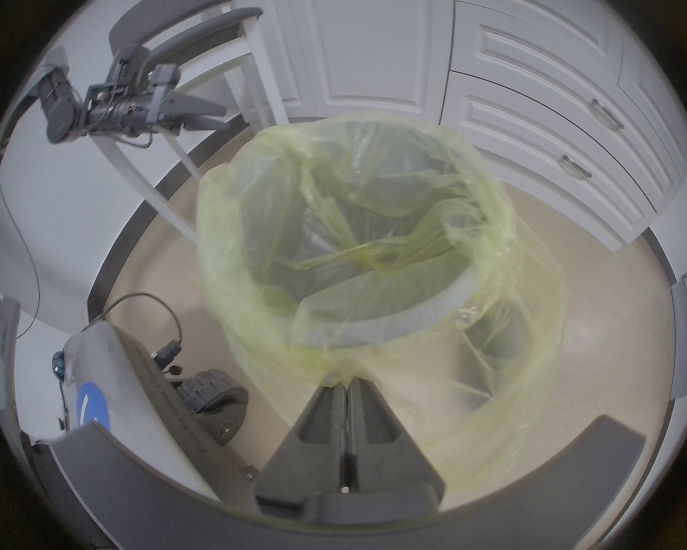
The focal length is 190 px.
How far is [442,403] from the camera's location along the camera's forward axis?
22.0 centimetres

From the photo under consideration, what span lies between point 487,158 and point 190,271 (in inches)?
34.89

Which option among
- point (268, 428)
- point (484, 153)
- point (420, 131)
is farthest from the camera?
point (484, 153)

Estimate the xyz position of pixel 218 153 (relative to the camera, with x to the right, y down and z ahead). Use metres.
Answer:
(-0.623, -0.606, 0.713)

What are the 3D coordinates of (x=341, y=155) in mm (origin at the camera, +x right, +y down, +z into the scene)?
(-2, -122, 170)

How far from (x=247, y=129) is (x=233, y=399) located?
3.932 feet

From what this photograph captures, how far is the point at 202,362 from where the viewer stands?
0.31 m

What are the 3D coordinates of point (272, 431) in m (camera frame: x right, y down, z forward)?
(-0.120, 0.266, 0.246)

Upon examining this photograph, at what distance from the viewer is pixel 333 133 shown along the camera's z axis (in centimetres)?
15.8

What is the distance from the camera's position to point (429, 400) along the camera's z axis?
22.5 centimetres

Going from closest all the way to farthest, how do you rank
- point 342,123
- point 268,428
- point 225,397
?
1. point 342,123
2. point 225,397
3. point 268,428

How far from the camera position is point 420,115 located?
1.271 ft

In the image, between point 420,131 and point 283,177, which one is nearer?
point 420,131

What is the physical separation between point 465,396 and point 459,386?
19mm

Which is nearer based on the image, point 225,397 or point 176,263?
point 225,397

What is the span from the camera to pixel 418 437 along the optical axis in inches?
8.56

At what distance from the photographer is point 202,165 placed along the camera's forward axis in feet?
2.28

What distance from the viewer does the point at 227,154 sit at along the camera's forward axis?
0.69 metres

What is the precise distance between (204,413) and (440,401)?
0.31 m

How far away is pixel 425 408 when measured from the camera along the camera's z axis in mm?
220

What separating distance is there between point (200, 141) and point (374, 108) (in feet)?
2.70

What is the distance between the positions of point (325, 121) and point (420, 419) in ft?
1.29

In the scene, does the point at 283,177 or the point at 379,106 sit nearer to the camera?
the point at 283,177
